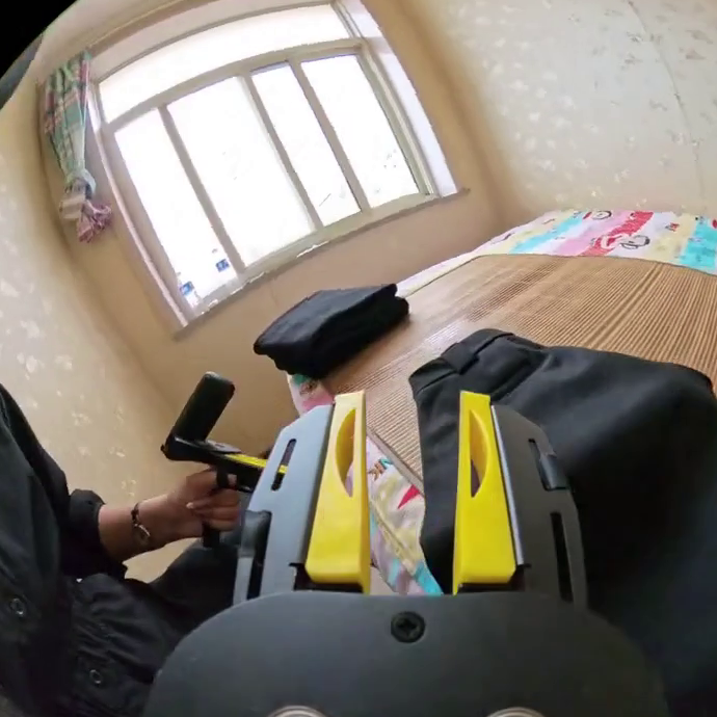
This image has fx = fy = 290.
Calculate the distance from point (271, 241) to point (567, 276). Report lengths in feet. Roughly is fine.
5
Tell me the distance between point (633, 261) and point (475, 168). Report lengths in feet. Roughly is fine.
5
distance camera point (217, 434)
Report lengths in feet. Roughly is fine.
5
